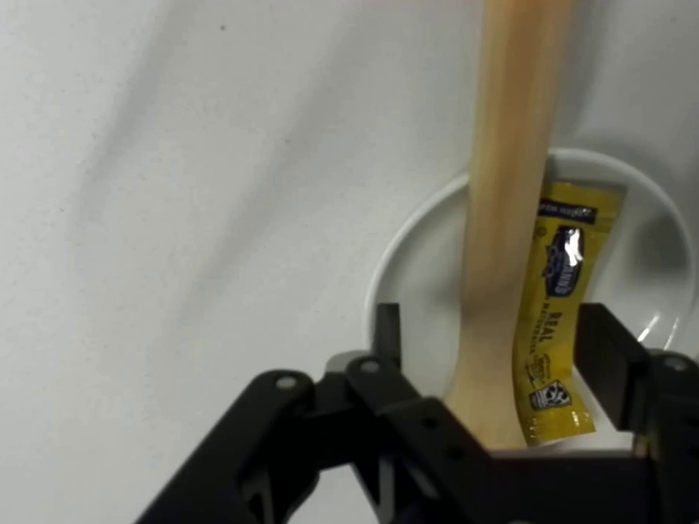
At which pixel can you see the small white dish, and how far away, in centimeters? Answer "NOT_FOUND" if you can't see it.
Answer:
420,239, 18.5 centimetres
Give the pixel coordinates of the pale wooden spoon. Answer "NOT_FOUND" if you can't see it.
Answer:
504,218
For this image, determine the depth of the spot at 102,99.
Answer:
Around 16.9 centimetres
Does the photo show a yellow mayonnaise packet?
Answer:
Yes
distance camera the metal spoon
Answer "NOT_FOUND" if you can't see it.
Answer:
NOT_FOUND
